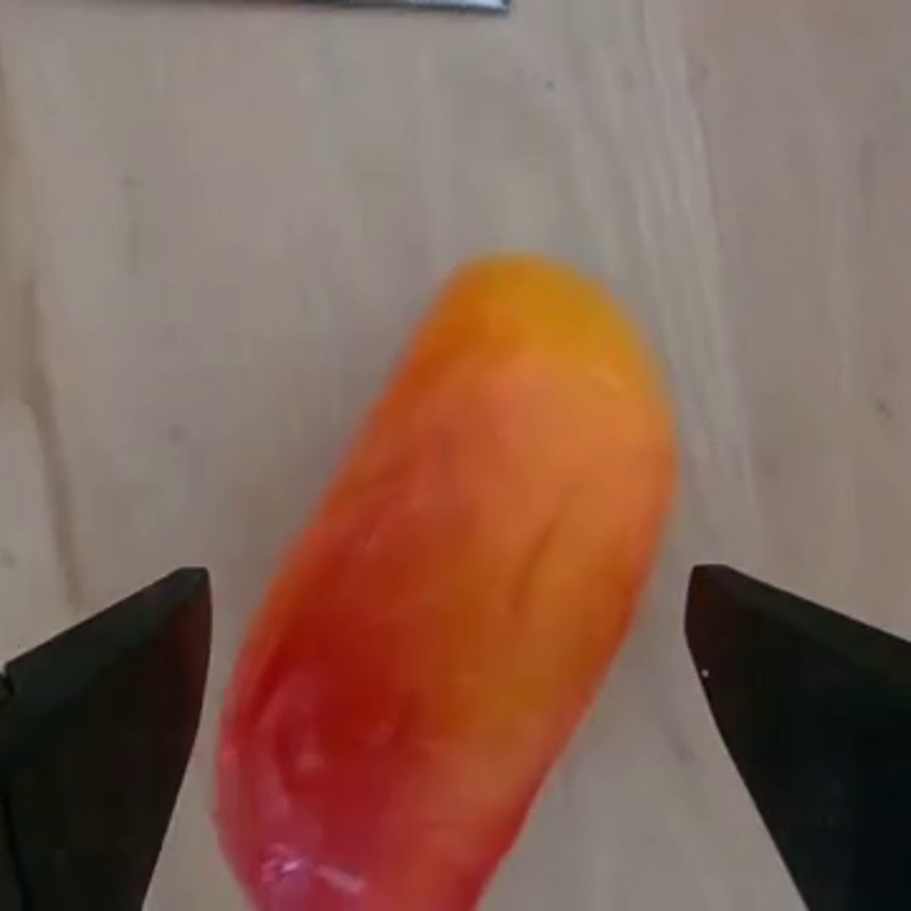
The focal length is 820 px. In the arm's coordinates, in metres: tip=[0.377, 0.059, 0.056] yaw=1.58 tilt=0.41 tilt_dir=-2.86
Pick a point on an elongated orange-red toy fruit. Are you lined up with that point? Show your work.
Elongated orange-red toy fruit: pixel (456, 583)
Where the gripper would land: (450, 592)
Offset right in the picture ≈ 0.001 m
Offset up in the picture ≈ 0.001 m
Picture right, in the arm's axes = (cos(yaw), sin(yaw)) = (cos(1.58), sin(1.58)) = (-0.009, 1.000)
Picture up, in the arm's axes = (-sin(yaw), cos(yaw)) = (-1.000, -0.009)
Move = offset right × picture right + offset up × picture up = 0.001 × (-0.009, 1.000) + 0.001 × (-1.000, -0.009) = (-0.001, 0.001) m
Target = tip + move = (0.377, 0.059) + (-0.001, 0.001) = (0.376, 0.060) m
Length of the move = √((-0.001)² + 0.001²) = 0.001 m
Lined up (within 0.02 m)? 0.001 < 0.02, so yes
